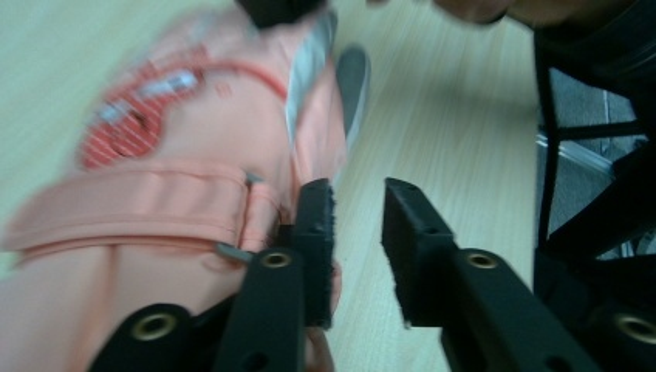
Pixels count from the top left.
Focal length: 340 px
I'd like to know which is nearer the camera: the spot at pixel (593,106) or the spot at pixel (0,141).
The spot at pixel (0,141)
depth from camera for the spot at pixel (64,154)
18.0 cm
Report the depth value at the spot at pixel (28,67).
19.9 cm
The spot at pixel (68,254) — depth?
8.0 cm
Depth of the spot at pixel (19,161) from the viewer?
17.2 cm
